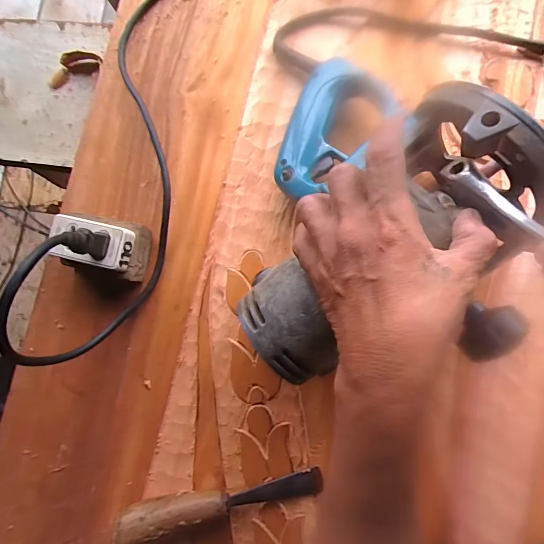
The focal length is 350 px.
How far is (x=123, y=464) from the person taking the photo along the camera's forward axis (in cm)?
37.1

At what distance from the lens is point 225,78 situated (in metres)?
0.398

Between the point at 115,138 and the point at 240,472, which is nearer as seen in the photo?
the point at 240,472

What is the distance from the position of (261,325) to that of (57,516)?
32.4cm

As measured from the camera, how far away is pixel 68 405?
1.283 ft

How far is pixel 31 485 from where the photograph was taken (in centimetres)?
37.4

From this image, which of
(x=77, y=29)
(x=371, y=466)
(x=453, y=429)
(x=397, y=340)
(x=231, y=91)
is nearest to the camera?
(x=397, y=340)

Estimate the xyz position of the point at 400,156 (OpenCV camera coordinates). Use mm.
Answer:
(78, -70, 210)

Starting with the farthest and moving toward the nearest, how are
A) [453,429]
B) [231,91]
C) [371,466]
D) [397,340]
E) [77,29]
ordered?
1. [77,29]
2. [231,91]
3. [453,429]
4. [371,466]
5. [397,340]

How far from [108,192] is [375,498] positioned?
390mm

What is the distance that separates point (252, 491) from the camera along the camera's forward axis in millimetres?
351

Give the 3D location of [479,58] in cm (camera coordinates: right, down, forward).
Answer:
(21.7, -22.3, 36.3)

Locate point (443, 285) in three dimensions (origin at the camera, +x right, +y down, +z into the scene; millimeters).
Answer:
(96, 7, 194)

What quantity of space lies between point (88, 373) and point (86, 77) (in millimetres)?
369

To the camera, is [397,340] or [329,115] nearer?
[397,340]

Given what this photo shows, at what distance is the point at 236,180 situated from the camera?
0.386m

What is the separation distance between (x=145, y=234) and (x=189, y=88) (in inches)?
6.99

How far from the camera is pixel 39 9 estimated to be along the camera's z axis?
139.3cm

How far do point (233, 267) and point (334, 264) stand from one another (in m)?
0.179

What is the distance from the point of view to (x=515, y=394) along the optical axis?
0.335 m

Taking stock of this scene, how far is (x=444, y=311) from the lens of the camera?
0.619 ft

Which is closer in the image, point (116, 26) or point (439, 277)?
point (439, 277)

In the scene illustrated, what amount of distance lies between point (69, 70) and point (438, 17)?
1.459 feet
